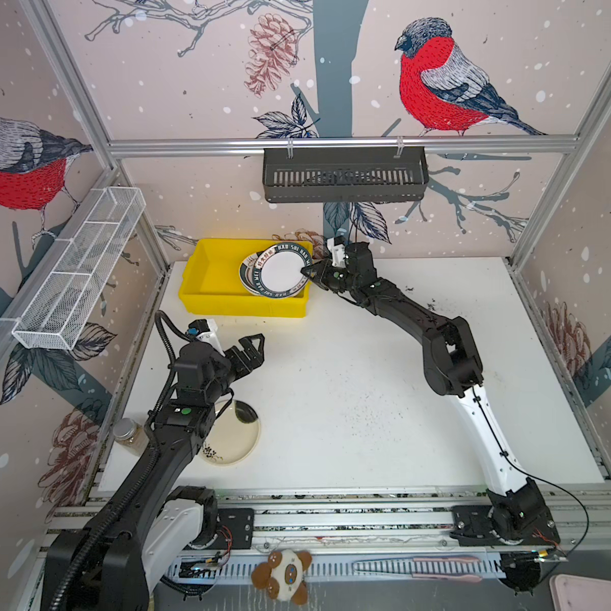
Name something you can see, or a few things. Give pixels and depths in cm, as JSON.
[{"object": "white wire mesh basket", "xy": [55, 315], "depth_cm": 71.7}, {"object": "black hanging basket", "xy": [290, 174], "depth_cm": 97.2}]
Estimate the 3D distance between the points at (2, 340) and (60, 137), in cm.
47.5
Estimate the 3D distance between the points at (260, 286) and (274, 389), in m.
0.29
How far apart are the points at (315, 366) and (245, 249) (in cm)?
46.3
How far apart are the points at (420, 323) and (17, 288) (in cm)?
76.9
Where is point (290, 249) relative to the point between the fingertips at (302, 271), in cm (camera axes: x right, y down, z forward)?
-3.9, -6.8, 5.6
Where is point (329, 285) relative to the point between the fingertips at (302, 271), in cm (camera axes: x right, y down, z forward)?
7.4, 4.0, -6.8
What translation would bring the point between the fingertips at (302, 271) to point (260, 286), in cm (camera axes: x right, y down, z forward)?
-12.1, 4.2, 1.8
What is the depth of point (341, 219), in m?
1.19
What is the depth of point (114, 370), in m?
1.01
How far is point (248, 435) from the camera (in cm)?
86.8
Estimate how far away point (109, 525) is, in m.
0.42
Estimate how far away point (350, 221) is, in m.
1.19
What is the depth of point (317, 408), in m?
0.91
